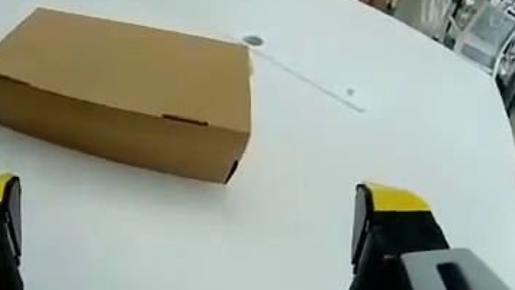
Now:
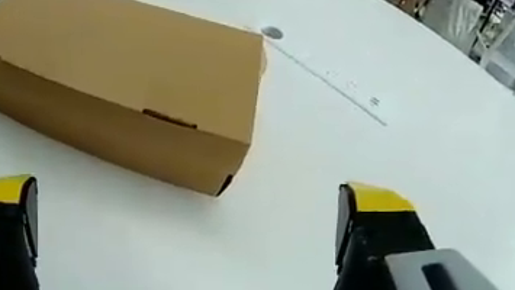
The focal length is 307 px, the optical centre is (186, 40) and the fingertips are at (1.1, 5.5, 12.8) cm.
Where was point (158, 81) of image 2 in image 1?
[168, 91]
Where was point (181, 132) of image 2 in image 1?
[193, 130]
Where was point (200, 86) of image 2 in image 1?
[203, 91]
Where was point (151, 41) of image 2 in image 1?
[156, 58]
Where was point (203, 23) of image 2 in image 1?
[193, 39]
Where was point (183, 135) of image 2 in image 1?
[193, 133]
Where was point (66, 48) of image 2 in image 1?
[85, 71]
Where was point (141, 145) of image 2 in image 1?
[157, 146]
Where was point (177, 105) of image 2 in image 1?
[185, 107]
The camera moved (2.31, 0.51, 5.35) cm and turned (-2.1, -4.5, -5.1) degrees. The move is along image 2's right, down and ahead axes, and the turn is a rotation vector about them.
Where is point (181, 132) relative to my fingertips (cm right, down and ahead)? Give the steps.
Same point in image 1: (193, 130)
Lens distortion: small
Corrected for the turn = (193, 130) rotated by (2.1, 4.5, 5.1) degrees = (209, 120)
Shift in x = 209 - 181 = 28 px
Pixels from centre = 209 - 186 = 23 px
Depth = (focal length · move right - pixels from centre · move ahead) / shift = (307 · 2.31 - 23 · 5.35) / 28 = (709.17 - 123.05) / 28 = 586.12 / 28 = 20.9 cm
Right of the camera = (x - centre x) · depth / focal length = (181 - 186) · 20.9 / 307 = -0.3 cm
Down from the camera = (y - centre y) · depth / focal length = (132 - 40) · 20.9 / 307 = 6.3 cm
From the fingertips = (right, down, depth) - fingertips = (-0.3, 6.3, 20.9) - (1.1, 5.5, 12.8) = (-1.4, 0.8, 8.1) cm
Between the fingers? no
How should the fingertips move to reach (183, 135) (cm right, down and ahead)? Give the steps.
Same point in image 1: (193, 133)
Lens distortion: small
Corrected for the turn = (193, 133) rotated by (2.1, 4.5, 5.1) degrees = (209, 123)
Shift in x = 209 - 183 = 26 px
Pixels from centre = 209 - 186 = 23 px
Depth = (focal length · move right - pixels from centre · move ahead) / shift = (307 · 2.31 - 23 · 5.35) / 26 = (709.17 - 123.05) / 26 = 586.12 / 26 = 22.5 cm
Right of the camera ≈ -0.2 cm
Down from the camera ≈ 7.2 cm
From the fingertips = (right, down, depth) - fingertips = (-0.2, 7.2, 22.5) - (1.1, 5.5, 12.8) = (-1.3, 1.7, 9.7) cm
Between the fingers? no
